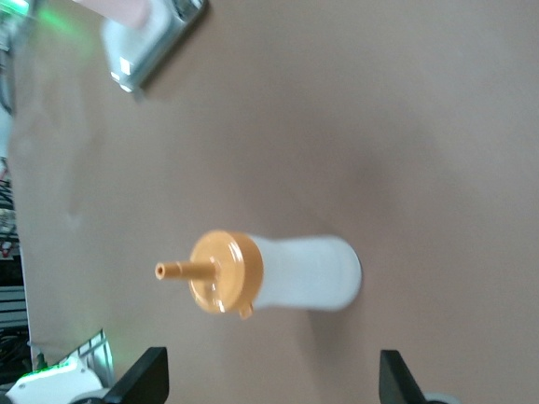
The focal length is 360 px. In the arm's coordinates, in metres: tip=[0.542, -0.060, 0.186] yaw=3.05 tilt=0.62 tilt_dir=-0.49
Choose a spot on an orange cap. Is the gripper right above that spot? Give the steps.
Orange cap: at (222, 272)
Spot straight below the gripper: (403, 311)
Offset right in the image ≈ -0.064 m
Offset up in the image ≈ 0.037 m
Image right, in the arm's axes = (cos(yaw), sin(yaw)) = (cos(3.05), sin(3.05)) = (-0.996, 0.091)
Image up, in the arm's axes = (-sin(yaw), cos(yaw)) = (-0.091, -0.996)
Move = offset right × image right + offset up × image up = -0.064 × (-0.996, 0.091) + 0.037 × (-0.091, -0.996) = (0.060, -0.043) m
New position = tip + move = (0.542, -0.060) + (0.060, -0.043) = (0.602, -0.103) m
Distance to move = √(0.060² + (-0.043)²) = 0.074 m
Lined up (within 0.02 m)? 0.074 ≥ 0.02, so no
